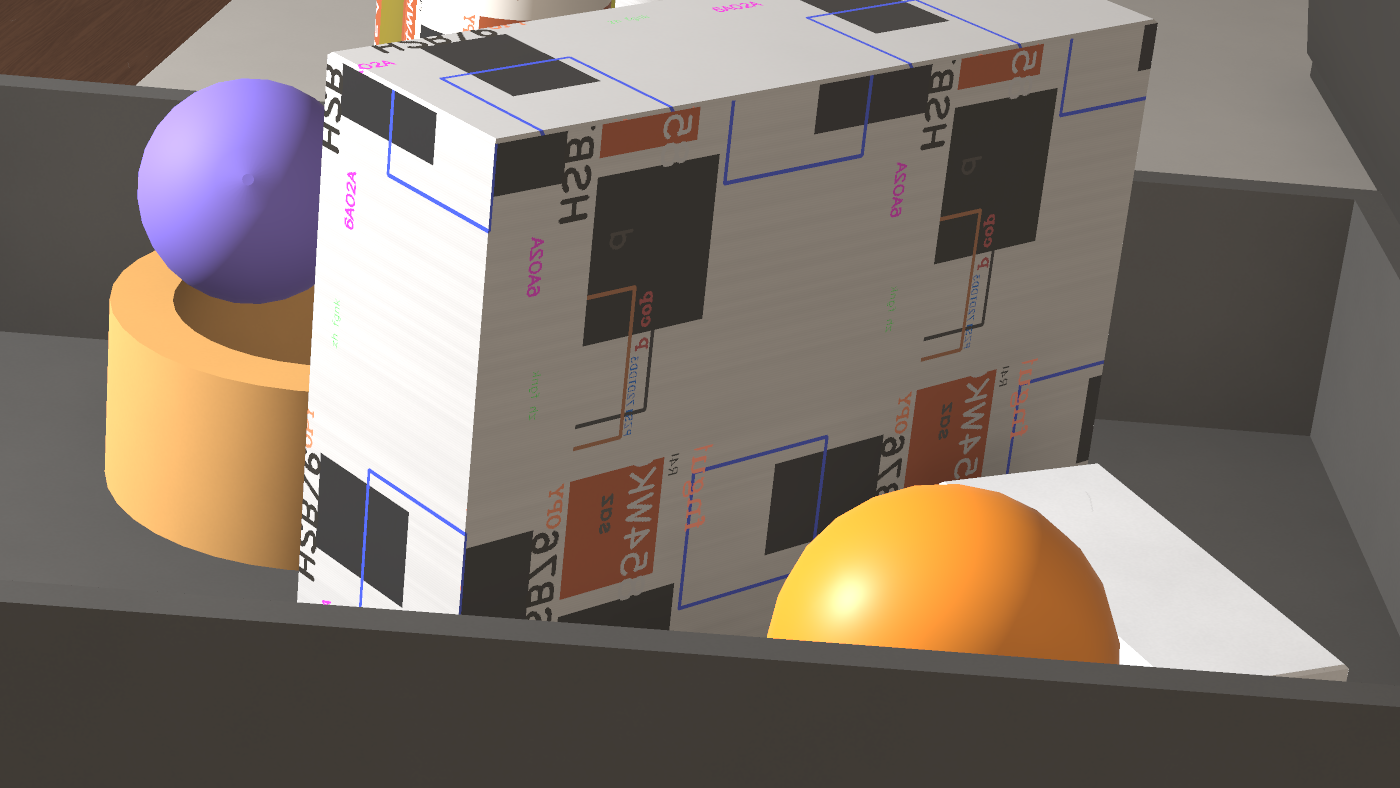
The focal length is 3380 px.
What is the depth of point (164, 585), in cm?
81.1
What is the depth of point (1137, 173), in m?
0.933
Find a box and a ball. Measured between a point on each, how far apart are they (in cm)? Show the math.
Box: at (700, 291), depth: about 75.2 cm
Ball: at (236, 190), depth: about 82.5 cm
Gap in the image plane: about 11.6 cm
Depth gap = 82.5 - 75.2 = 7.3 cm
Distance = sqrt(gap in the image plane^2 + depth gap^2) = sqrt(11.6^2 + 7.3^2) = 13.7 cm
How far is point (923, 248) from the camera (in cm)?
79.5
